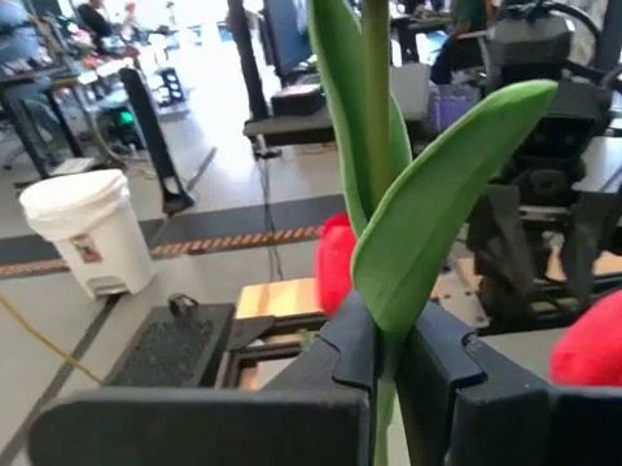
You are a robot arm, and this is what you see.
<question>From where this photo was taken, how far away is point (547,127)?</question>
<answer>0.27 m</answer>
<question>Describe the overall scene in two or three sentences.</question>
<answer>A dark gripper holds a green stem with long leaves in front of the camera. Behind it is a busy indoor workspace with a light floor, a white bin, desks and dark robotic-looking equipment. Some bright red objects are also visible, and people can be seen in the blurry background.</answer>
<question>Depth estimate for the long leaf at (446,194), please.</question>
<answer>0.07 m</answer>
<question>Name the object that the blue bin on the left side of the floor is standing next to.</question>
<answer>The bin on the left side of the floor is white, not blue, and it stands near a black upright post.</answer>
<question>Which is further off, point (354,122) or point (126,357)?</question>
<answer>point (126,357)</answer>
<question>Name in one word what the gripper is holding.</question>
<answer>Plant</answer>
